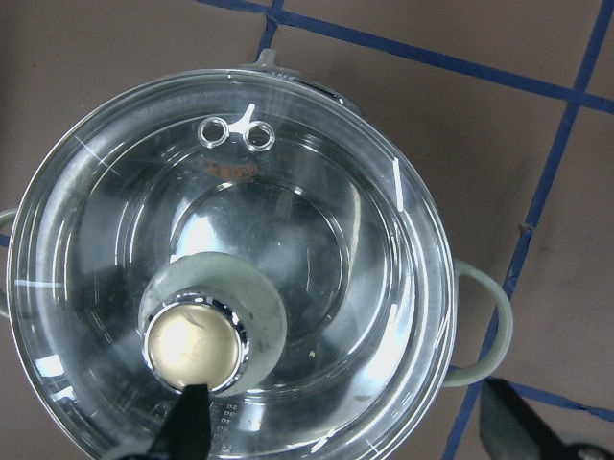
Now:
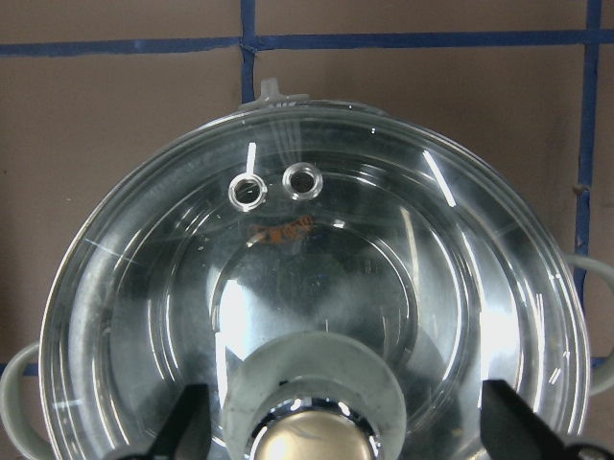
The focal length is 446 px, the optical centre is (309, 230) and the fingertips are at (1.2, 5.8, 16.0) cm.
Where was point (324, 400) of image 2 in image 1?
[223, 305]
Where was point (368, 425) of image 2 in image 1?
[245, 336]
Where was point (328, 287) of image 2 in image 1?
[276, 242]
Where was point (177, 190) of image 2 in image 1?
[164, 117]
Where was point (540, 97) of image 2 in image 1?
[514, 137]
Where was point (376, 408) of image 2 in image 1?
[262, 329]
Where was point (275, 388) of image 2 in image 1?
[187, 287]
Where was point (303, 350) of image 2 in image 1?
[218, 266]
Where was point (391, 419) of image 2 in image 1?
[272, 341]
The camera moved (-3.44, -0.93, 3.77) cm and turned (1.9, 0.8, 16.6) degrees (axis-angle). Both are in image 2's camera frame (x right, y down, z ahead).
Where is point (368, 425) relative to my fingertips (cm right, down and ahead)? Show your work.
Match in image 1: (245, 336)
Lens distortion: small
Without the rotation = (245, 336) rotated by (-1.9, -0.8, -16.6) degrees = (274, 367)
Shift in x = 274 - 368 = -94 px
Pixels from centre = 274 - 309 = -35 px
Depth = (focal length × move right - pixels from centre × move ahead) / shift = (446 × (-3.44) - (-35) × 3.77) / (-94) = (-1534.24 - (-131.95)) / (-94) = -1402.29 / (-94) = 14.9 cm
Right of the camera = (x - centre x) × depth / focal length = (368 - 309) × 14.9 / 446 = 2.0 cm
Down from the camera = (y - centre y) × depth / focal length = (425 - 230) × 14.9 / 446 = 6.5 cm
From the fingertips = (right, down, depth) - fingertips = (2.0, 6.5, 14.9) - (1.2, 5.8, 16.0) = (0.8, 0.7, -1.1) cm
Is that point where the fingertips would close? yes
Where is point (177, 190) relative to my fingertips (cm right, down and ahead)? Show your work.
Match in image 1: (164, 117)
Lens distortion: small
Without the rotation = (164, 117) rotated by (-1.9, -0.8, -16.6) degrees = (134, 179)
Shift in x = 134 - 177 = -43 px
Pixels from centre = 134 - 309 = -175 px
Depth = (focal length × move right - pixels from centre × move ahead) / shift = (446 × (-3.44) - (-175) × 3.77) / (-43) = (-1534.24 - (-659.75)) / (-43) = -874.49 / (-43) = 20.3 cm
Right of the camera = (x - centre x) × depth / focal length = (177 - 309) × 20.3 / 446 = -6.0 cm
Down from the camera = (y - centre y) × depth / focal length = (190 - 230) × 20.3 / 446 = -1.8 cm
From the fingertips = (right, down, depth) - fingertips = (-6.0, -1.8, 20.3) - (1.2, 5.8, 16.0) = (-7.2, -7.6, 4.3) cm
Is that point where the fingertips would close? no
